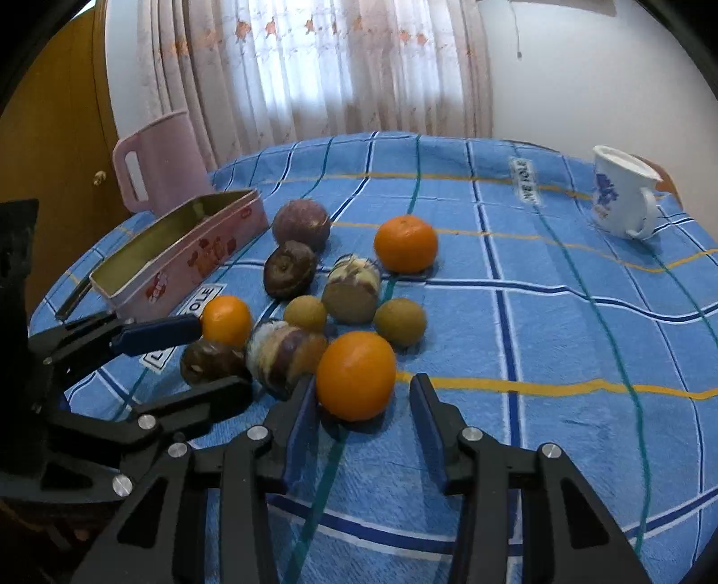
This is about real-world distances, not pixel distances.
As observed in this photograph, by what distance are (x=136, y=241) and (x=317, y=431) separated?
34.0cm

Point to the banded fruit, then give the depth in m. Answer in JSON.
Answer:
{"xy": [287, 355], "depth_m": 0.116}

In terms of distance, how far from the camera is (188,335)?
14.2 centimetres

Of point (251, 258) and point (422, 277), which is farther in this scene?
point (251, 258)

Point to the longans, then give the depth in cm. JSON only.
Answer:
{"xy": [400, 321], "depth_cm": 14.0}

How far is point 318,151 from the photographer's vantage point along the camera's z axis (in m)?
0.420

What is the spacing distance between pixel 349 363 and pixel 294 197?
13.11 inches

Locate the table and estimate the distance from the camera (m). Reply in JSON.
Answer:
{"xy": [561, 315], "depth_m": 0.142}

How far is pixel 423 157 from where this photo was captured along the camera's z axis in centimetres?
35.6

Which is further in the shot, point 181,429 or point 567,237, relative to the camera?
point 567,237

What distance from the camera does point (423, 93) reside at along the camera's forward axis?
1340 mm

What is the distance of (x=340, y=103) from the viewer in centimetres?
110.9

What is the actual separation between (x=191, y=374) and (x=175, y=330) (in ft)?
0.124

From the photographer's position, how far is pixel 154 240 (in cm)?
28.8

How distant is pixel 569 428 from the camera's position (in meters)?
0.092

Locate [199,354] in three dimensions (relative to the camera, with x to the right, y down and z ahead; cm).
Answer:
(-7.8, 2.2, 11.5)

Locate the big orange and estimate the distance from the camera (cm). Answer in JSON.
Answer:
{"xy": [357, 375], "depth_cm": 10.4}

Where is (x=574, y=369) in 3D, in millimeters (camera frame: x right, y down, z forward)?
(113, 32, 112)

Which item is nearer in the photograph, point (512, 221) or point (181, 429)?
point (181, 429)

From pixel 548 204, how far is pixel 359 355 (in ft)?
1.100

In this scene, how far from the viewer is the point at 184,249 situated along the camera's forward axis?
206mm
